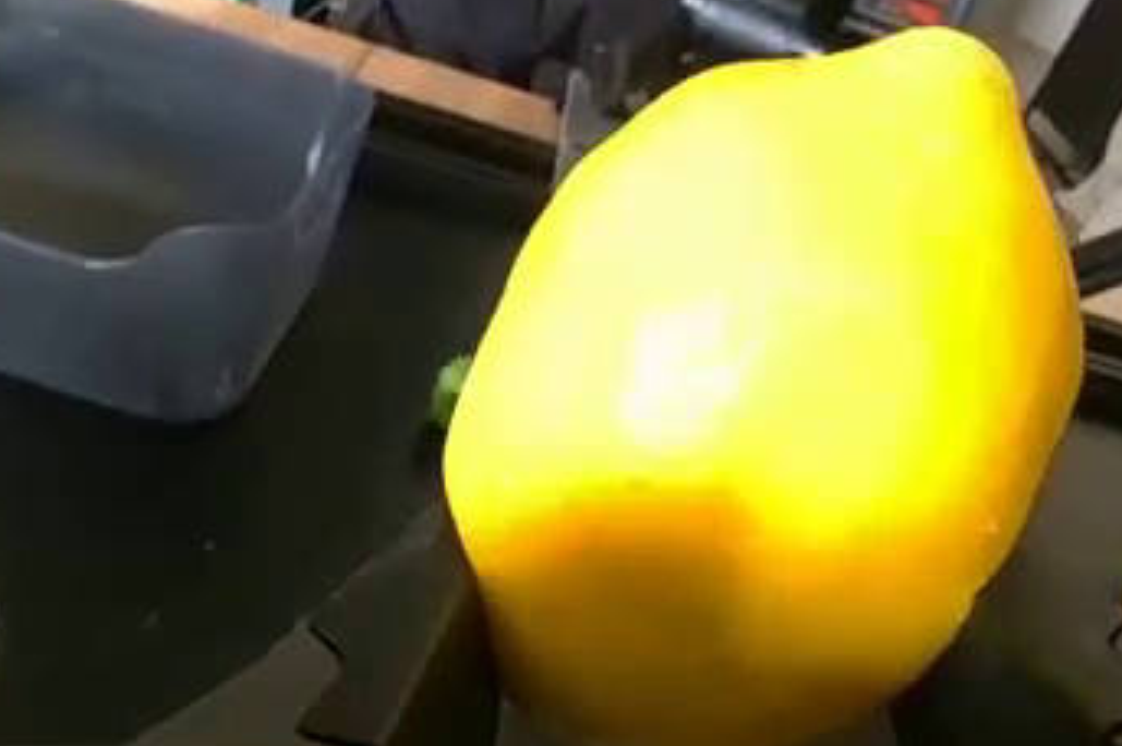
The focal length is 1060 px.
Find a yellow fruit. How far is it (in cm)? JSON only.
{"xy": [773, 387], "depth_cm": 7.2}
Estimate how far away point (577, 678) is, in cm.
8.4
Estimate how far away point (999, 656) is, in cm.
7.5
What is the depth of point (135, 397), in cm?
33.4
